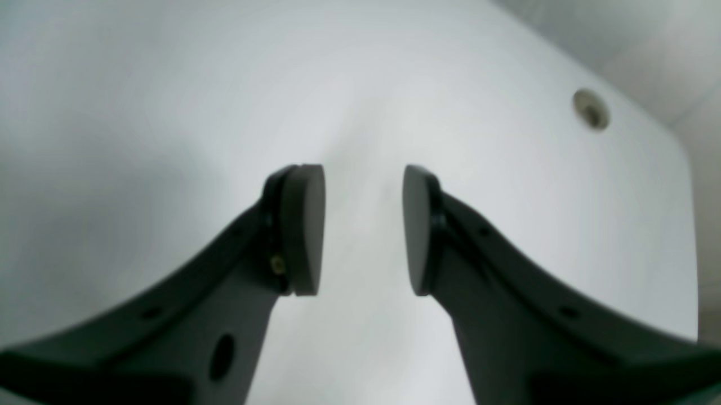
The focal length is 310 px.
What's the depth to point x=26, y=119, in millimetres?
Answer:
224 mm
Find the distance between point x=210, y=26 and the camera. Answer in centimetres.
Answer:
29.8 cm
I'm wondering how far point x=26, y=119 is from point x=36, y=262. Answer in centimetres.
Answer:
10.8 cm
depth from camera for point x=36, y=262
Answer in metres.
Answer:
0.205 m
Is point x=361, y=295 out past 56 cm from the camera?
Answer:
no
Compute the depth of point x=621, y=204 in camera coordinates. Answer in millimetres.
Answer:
418 mm
